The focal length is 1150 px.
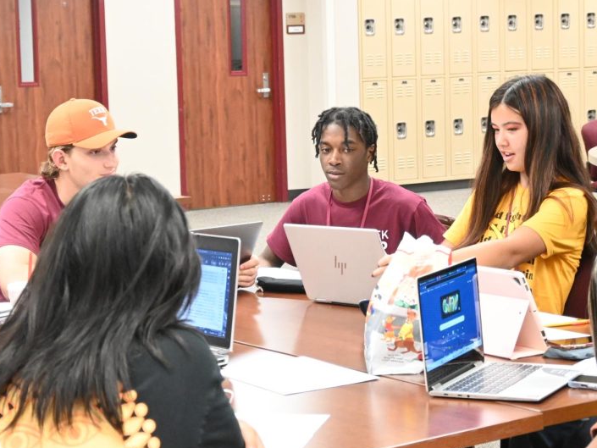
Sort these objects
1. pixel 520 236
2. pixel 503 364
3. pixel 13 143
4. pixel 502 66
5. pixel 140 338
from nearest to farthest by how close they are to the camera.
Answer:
pixel 140 338
pixel 503 364
pixel 520 236
pixel 13 143
pixel 502 66

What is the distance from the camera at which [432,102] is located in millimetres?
10732

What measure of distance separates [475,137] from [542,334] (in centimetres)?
848

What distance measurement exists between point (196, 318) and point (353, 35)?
7.53 meters

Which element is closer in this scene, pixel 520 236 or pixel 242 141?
pixel 520 236

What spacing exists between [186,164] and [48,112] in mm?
1315

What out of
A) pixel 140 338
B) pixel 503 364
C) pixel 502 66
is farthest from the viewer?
pixel 502 66

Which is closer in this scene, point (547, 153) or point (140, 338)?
point (140, 338)

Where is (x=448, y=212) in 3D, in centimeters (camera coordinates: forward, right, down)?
(938, 121, -9)

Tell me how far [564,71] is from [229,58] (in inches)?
138

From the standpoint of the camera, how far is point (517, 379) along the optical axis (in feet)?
8.06

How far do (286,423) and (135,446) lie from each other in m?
0.61

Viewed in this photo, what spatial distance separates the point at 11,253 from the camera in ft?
11.0

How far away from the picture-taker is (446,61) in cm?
1074

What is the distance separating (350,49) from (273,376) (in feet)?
25.3

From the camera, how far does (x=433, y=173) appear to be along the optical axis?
1085 centimetres

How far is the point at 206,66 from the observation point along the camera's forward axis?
9.88 metres

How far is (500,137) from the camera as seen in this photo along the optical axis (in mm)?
3432

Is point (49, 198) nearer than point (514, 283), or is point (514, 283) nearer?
point (514, 283)

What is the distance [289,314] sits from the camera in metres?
3.30

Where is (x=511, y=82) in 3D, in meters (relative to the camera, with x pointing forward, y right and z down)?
(3.51, 0.64, -0.43)

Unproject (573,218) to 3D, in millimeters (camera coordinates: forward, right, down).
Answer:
(3302, 777, -15)

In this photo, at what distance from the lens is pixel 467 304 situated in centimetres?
256
